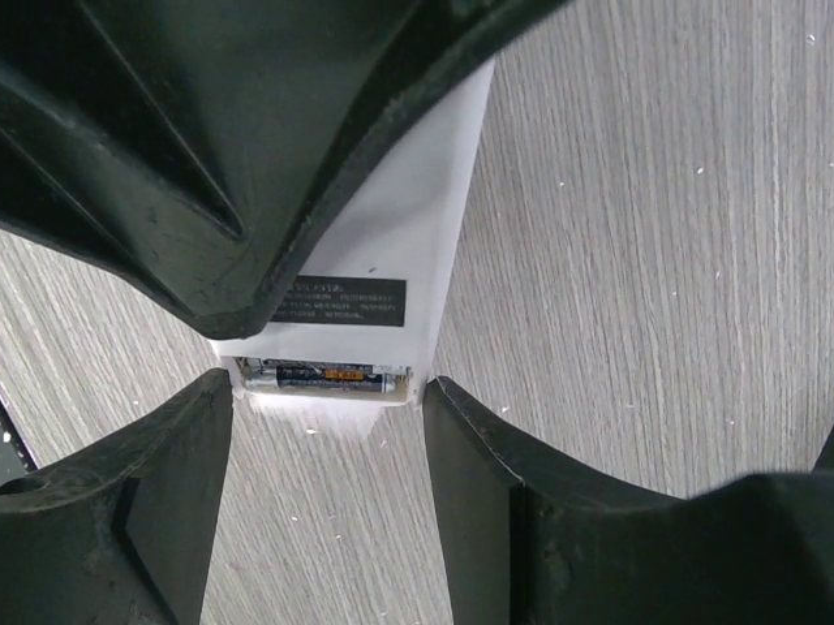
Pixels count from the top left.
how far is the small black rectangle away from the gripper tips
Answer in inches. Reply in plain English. The fingertips are 1.6 in from the small black rectangle.
